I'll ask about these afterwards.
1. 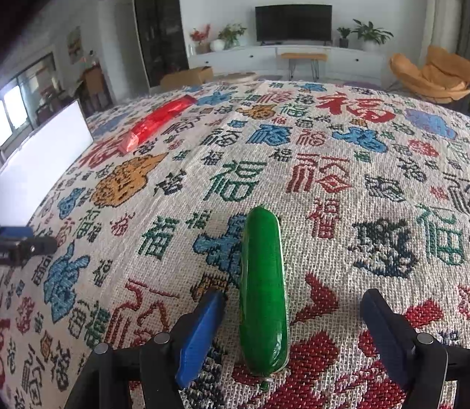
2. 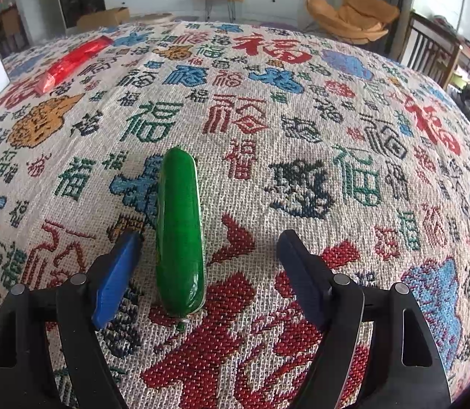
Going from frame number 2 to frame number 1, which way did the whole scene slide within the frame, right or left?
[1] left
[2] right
2
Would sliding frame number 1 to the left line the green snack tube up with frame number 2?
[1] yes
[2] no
1
